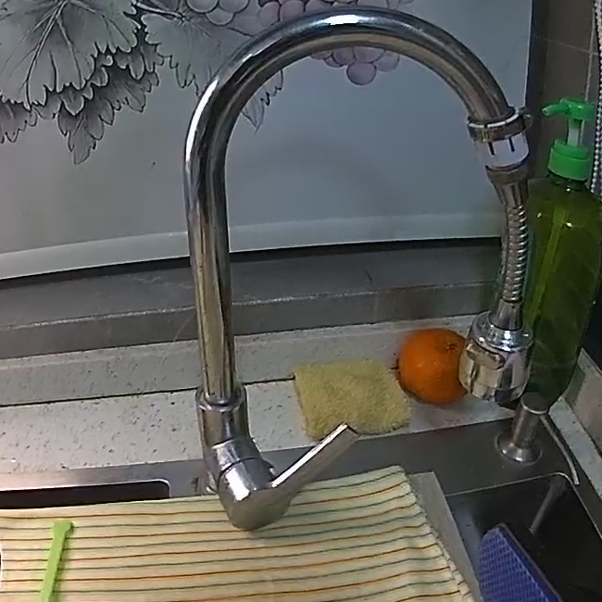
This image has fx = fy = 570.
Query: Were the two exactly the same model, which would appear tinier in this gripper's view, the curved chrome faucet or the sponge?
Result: the sponge
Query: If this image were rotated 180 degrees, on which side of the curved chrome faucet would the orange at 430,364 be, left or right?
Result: left
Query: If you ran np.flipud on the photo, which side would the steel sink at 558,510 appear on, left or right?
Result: right
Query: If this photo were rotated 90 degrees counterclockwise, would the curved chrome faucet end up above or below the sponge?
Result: below
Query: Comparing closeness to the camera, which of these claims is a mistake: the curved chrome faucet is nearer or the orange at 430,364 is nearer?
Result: the orange is nearer
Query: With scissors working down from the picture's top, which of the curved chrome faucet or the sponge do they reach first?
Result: the curved chrome faucet
